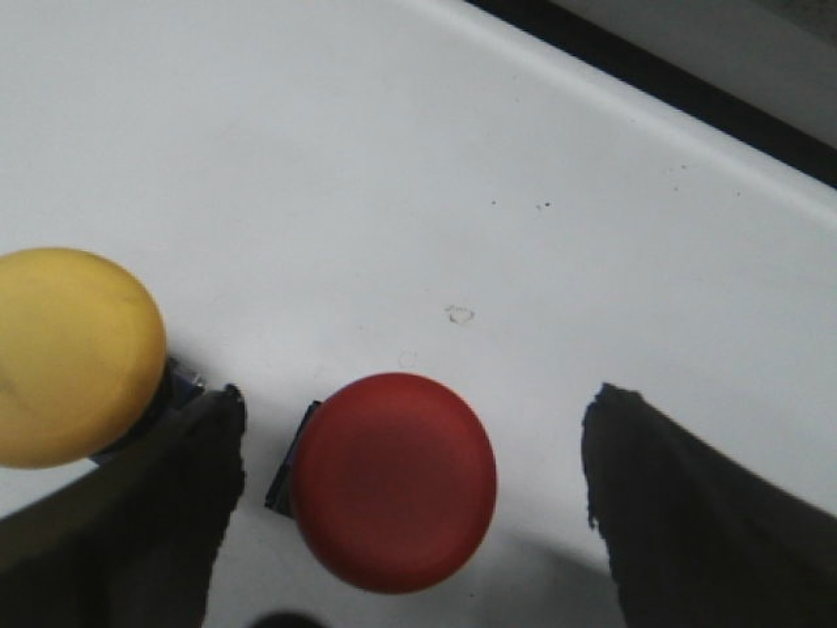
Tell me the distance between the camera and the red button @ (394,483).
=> 117mm
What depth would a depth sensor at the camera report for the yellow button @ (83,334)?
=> 112mm
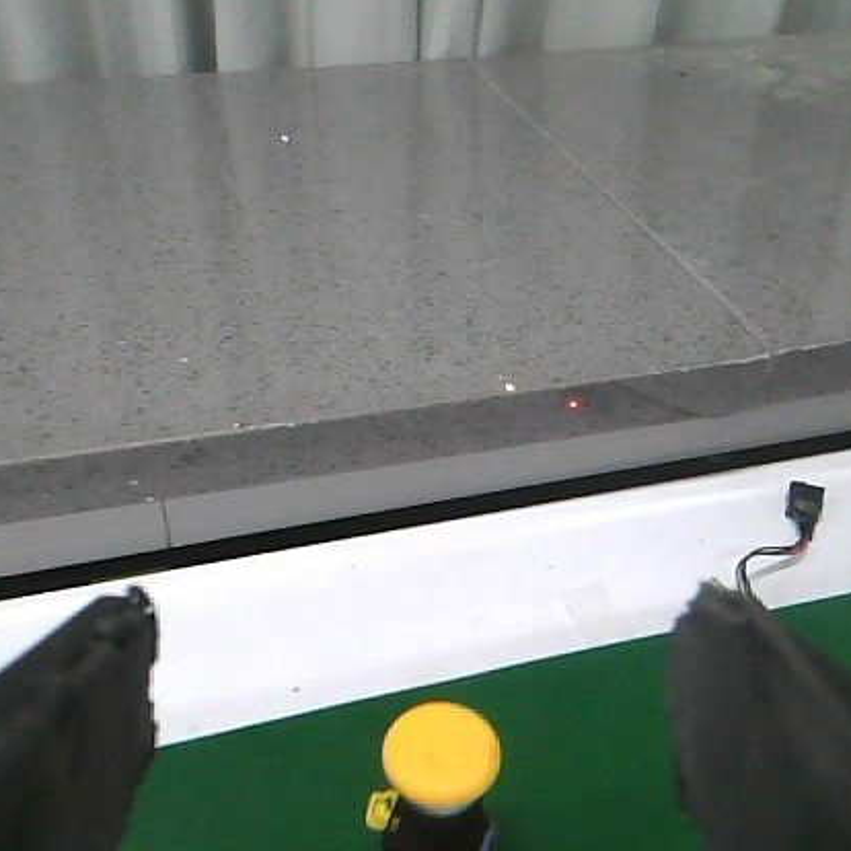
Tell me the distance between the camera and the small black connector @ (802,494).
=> 639mm
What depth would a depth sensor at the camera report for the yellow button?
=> 323mm
